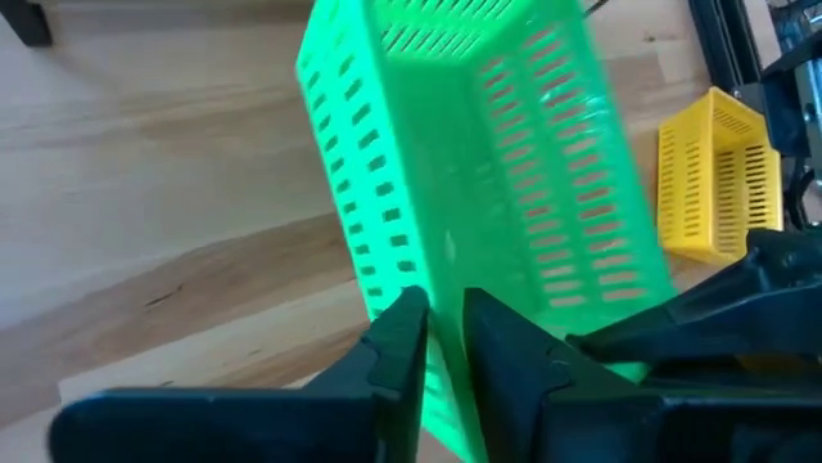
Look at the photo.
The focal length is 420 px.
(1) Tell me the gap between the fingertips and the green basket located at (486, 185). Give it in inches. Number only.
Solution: 5
